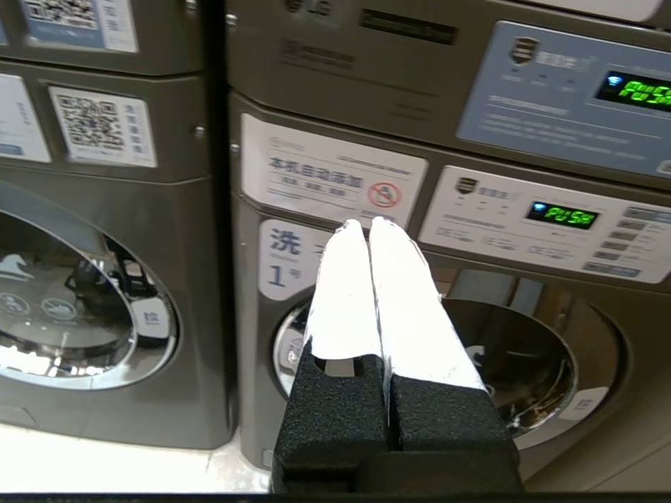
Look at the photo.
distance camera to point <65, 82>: 17.9 in
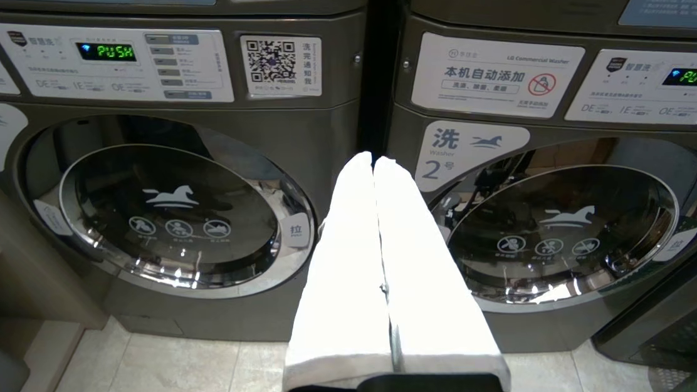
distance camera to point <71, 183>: 28.7 in
